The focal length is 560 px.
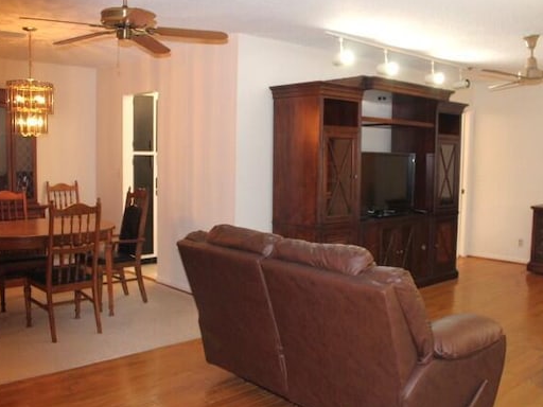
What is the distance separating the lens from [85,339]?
4.25 metres

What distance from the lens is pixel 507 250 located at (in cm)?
774

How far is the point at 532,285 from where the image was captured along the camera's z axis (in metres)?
6.32

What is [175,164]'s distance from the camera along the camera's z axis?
5.81 meters

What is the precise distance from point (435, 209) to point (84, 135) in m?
4.40

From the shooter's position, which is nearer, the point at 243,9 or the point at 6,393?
the point at 6,393

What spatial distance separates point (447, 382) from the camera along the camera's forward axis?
2524mm

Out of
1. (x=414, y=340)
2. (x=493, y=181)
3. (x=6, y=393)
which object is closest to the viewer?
(x=414, y=340)

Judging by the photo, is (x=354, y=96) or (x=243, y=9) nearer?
(x=243, y=9)

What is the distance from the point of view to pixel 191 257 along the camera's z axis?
10.6 ft

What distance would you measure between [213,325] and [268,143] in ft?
7.97

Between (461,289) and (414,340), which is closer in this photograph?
(414,340)

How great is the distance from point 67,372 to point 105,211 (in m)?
3.73

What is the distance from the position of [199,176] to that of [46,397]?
274 centimetres

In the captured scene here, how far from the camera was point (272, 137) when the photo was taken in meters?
5.38

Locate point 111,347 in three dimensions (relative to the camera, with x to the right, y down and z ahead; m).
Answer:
(-1.17, 1.05, 4.10)

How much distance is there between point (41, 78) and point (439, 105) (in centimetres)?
461

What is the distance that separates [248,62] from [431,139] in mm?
2287

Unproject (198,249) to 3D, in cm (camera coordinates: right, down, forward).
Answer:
(-41, 26, 314)

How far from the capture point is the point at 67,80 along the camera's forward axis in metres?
6.92

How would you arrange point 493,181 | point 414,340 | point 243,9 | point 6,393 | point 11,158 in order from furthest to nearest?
point 493,181 → point 11,158 → point 243,9 → point 6,393 → point 414,340

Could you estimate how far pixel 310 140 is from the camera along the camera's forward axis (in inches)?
198

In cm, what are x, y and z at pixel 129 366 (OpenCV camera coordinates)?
(-95, 109, 375)
